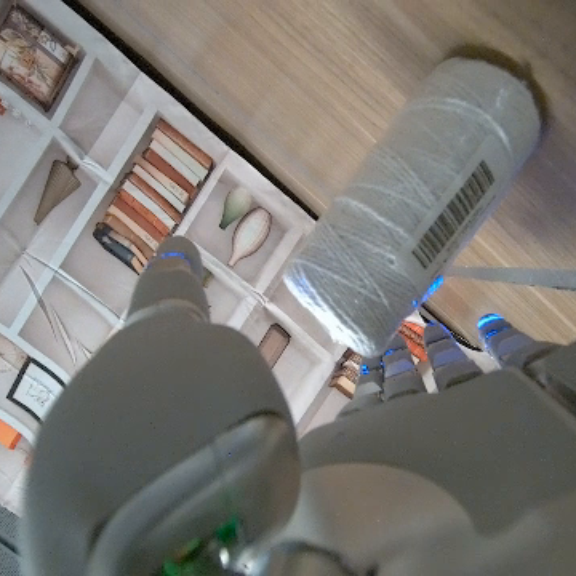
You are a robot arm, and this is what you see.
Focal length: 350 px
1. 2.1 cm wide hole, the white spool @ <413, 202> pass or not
Nope
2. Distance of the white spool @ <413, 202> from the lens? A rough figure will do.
Approximately 12 cm.
